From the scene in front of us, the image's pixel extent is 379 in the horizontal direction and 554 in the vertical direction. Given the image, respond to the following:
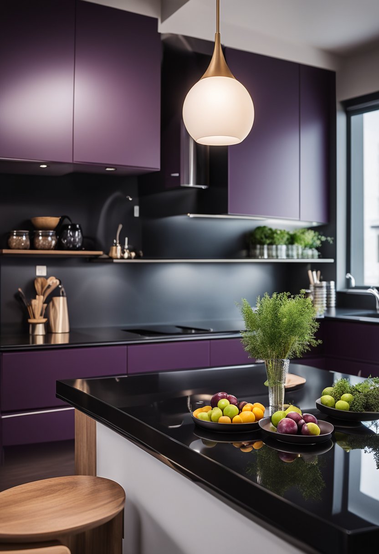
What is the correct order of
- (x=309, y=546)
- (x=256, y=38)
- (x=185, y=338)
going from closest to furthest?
1. (x=309, y=546)
2. (x=185, y=338)
3. (x=256, y=38)

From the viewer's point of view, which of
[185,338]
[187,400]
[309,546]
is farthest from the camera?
[185,338]

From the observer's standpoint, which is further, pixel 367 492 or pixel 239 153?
pixel 239 153

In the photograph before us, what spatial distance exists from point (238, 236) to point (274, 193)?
495mm

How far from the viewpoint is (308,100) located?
4.67 m

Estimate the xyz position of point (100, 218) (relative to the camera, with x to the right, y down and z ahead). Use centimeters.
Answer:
(-63, -42, 409)

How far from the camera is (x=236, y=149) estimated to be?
4215 mm

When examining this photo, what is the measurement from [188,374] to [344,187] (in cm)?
317

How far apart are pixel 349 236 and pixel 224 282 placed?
3.89 ft

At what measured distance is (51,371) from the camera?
324cm

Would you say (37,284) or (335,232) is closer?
(37,284)

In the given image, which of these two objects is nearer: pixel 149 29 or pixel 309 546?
pixel 309 546

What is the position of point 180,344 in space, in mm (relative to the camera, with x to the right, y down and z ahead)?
(-56, 424, 3617)

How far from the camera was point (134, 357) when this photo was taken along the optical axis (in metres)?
3.48

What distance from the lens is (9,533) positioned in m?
1.41

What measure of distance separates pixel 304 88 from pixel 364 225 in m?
1.26

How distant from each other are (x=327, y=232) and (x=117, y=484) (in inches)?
145

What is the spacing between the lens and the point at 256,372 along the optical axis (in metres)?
2.38

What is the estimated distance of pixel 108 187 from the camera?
411 centimetres

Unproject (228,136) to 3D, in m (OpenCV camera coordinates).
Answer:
(0.13, -0.48, 1.96)

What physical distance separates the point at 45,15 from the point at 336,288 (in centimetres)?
307

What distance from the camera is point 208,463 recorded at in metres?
1.31

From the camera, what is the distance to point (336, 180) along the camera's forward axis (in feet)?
15.9
